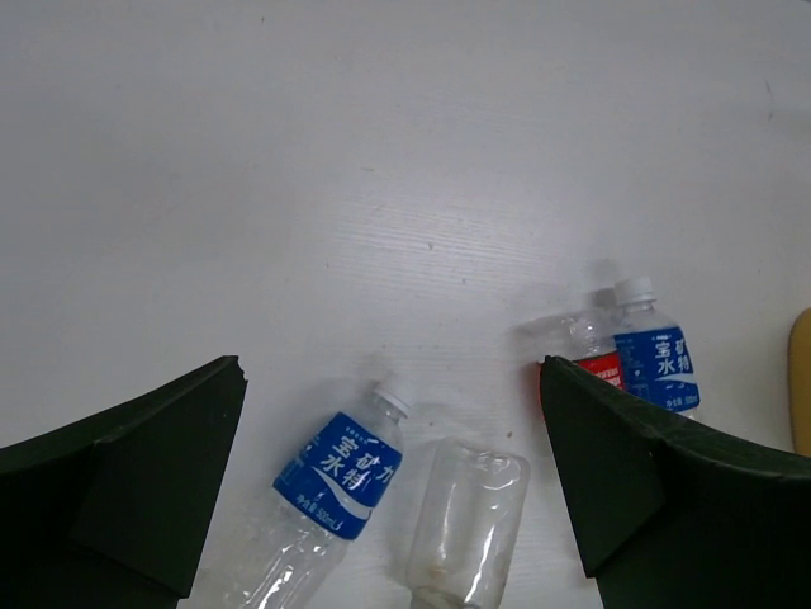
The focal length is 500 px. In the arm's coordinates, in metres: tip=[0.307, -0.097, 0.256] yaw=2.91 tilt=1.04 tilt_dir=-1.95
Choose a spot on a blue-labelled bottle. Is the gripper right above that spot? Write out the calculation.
Blue-labelled bottle: at (331, 487)
Spot straight below the gripper: (325, 373)
Offset right in the image ~ 0.001 m
Offset up in the image ~ -0.075 m
Image right, in the arm's axes = (cos(yaw), sin(yaw)) = (cos(2.91), sin(2.91)) = (-0.973, 0.230)
Image up, in the arm's axes = (-sin(yaw), cos(yaw)) = (-0.230, -0.973)
Move = offset right * image right + offset up * image up = 0.001 * (-0.973, 0.230) + (-0.075) * (-0.230, -0.973) = (0.016, 0.073) m
New position = tip + move = (0.307, -0.097) + (0.016, 0.073) = (0.323, -0.024) m
Distance to move = sqrt(0.016**2 + 0.073**2) = 0.075 m
Lined up (within 0.02 m)? 0.075 >= 0.02, so no
